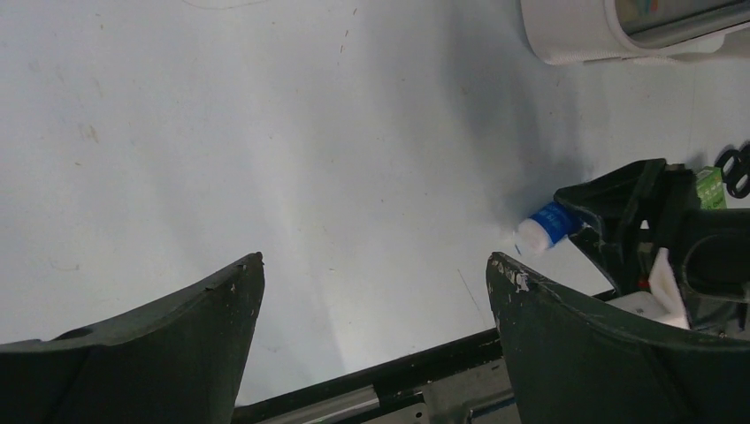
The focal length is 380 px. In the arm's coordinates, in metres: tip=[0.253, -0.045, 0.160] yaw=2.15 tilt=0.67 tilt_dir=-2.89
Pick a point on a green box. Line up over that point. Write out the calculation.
Green box: at (709, 185)
Spot straight below the gripper: (326, 191)
Offset right in the image ≈ 0.379 m
Offset up in the image ≈ -0.011 m
Image right, in the arm's axes = (cos(yaw), sin(yaw)) = (cos(2.15), sin(2.15)) = (-0.547, 0.837)
Image up, in the arm's axes = (-sin(yaw), cos(yaw)) = (-0.837, -0.547)
Move = offset right × image right + offset up × image up = 0.379 × (-0.547, 0.837) + (-0.011) × (-0.837, -0.547) = (-0.198, 0.323) m
Goal = tip + move = (0.253, -0.045) + (-0.198, 0.323) = (0.055, 0.278) m
Distance to move = √((-0.198)² + 0.323²) = 0.379 m
Lined up before moving (within 0.02 m)? 0.379 ≥ 0.02, so no
